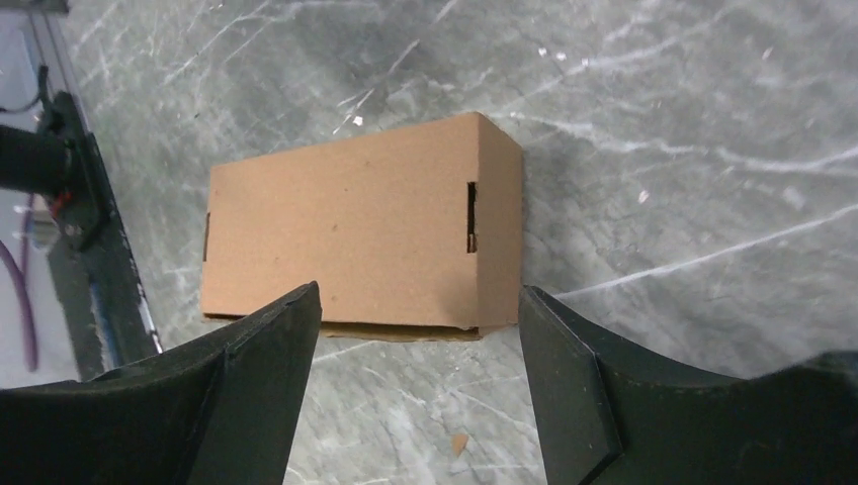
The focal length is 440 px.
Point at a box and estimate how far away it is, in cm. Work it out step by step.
Pixel: (376, 214)
Edges: (361, 136), (361, 336)
Span in pixels = 336 - 136 = 200 px
Real span ≈ 9.9 cm
Distance from the camera = focal length · real span / span in pixels = 440 · 9.9 / 200 = 21.8 cm
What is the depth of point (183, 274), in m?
0.358
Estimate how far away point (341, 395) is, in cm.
26.7
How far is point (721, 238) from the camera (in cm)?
18.2
